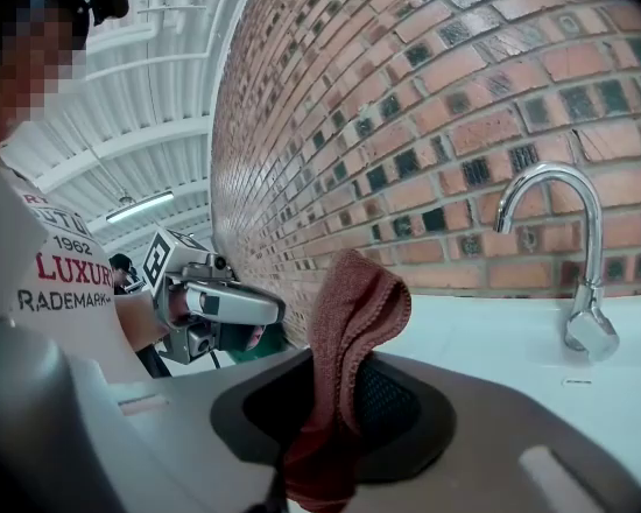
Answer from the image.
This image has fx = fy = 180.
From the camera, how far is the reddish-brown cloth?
roughly 8.9 cm

